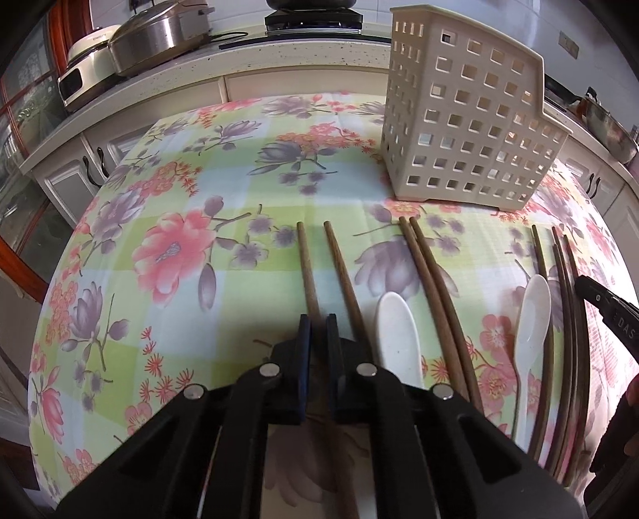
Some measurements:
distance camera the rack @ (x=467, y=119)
0.117 metres
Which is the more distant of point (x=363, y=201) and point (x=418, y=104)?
Point (x=363, y=201)
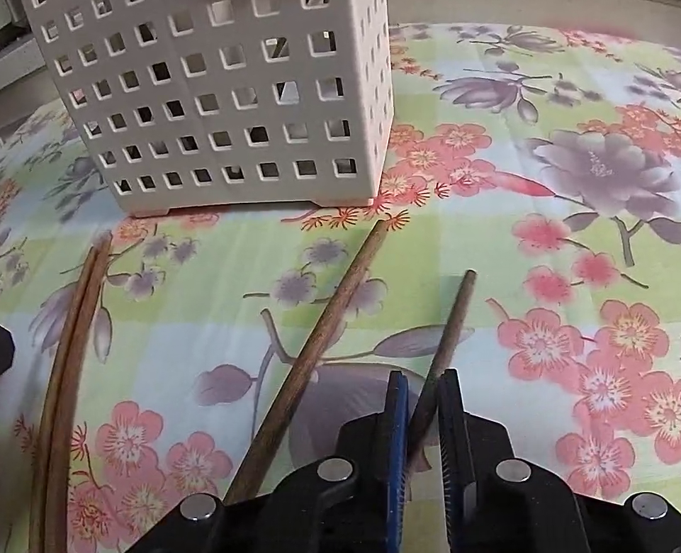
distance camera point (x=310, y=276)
0.172 metres
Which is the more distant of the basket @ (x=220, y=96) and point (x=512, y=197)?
Point (x=512, y=197)
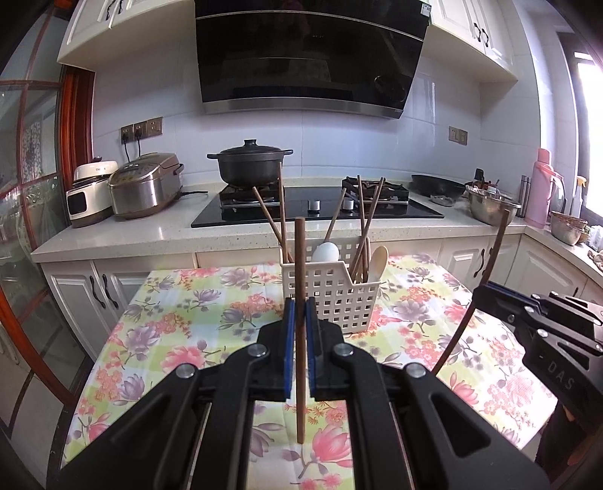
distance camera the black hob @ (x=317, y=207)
0.654 metres
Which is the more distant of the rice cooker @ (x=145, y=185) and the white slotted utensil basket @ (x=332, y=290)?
The rice cooker
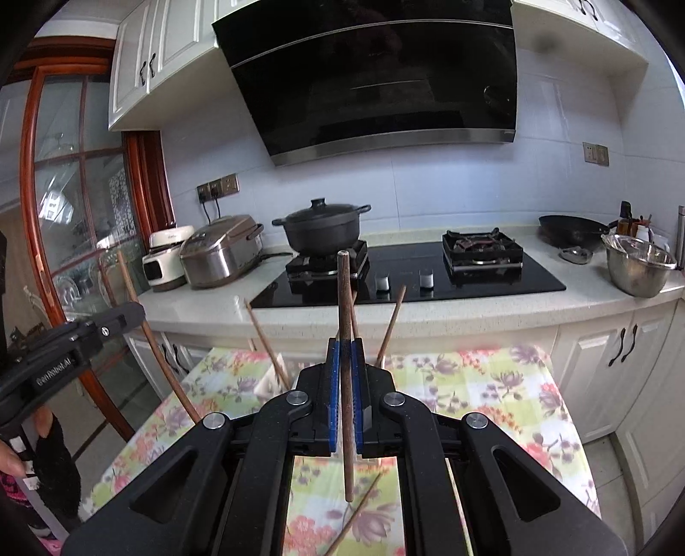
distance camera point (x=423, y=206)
0.964 metres
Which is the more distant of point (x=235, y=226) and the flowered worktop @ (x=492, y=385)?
Point (x=235, y=226)
